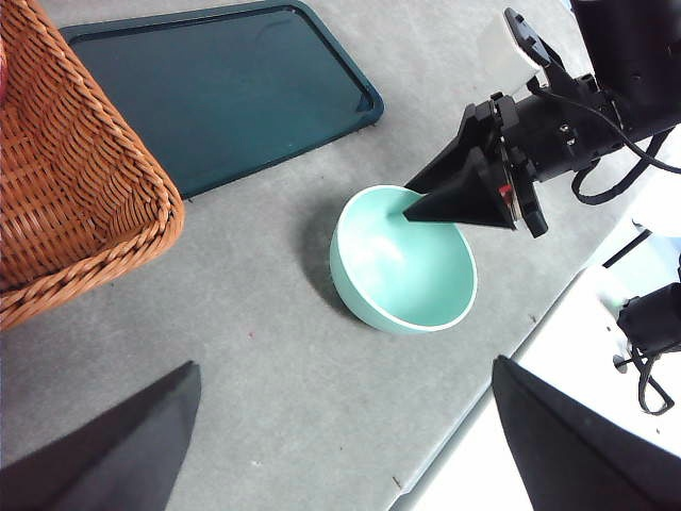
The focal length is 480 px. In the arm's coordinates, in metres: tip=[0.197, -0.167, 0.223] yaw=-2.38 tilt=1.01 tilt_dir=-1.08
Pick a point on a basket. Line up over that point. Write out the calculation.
Basket: at (90, 208)
Going straight down, the gripper lands at: (212, 491)
Offset right in the picture ≈ -0.105 m
Offset up in the picture ≈ 0.153 m
Picture right, in the arm's axes = (cos(yaw), sin(yaw)) = (cos(-2.38), sin(-2.38)) = (-0.724, -0.690)
Picture up, in the arm's axes = (-sin(yaw), cos(yaw)) = (0.690, -0.724)
Move = offset right × picture right + offset up × picture up = -0.105 × (-0.724, -0.690) + 0.153 × (0.690, -0.724) = (0.182, -0.038) m
New position = tip + move = (0.197, -0.167) + (0.182, -0.038) = (0.379, -0.205) m
Distance to move = √(0.182² + (-0.038)²) = 0.186 m
Lined up before moving (within 0.02 m)? 0.186 ≥ 0.02, so no
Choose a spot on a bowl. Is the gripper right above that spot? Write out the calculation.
Bowl: at (402, 274)
Going straight down, the gripper lands at: (212, 491)
Offset right in the picture ≈ 0.132 m
Offset up in the picture ≈ 0.176 m
Picture right, in the arm's axes = (cos(yaw), sin(yaw)) = (cos(-2.38), sin(-2.38)) = (-0.724, -0.690)
Picture up, in the arm's axes = (-sin(yaw), cos(yaw)) = (0.690, -0.724)
Move = offset right × picture right + offset up × picture up = 0.132 × (-0.724, -0.690) + 0.176 × (0.690, -0.724) = (0.026, -0.219) m
New position = tip + move = (0.197, -0.167) + (0.026, -0.219) = (0.223, -0.386) m
Distance to move = √(0.026² + (-0.219)²) = 0.221 m
Lined up (within 0.02 m)? 0.221 ≥ 0.02, so no
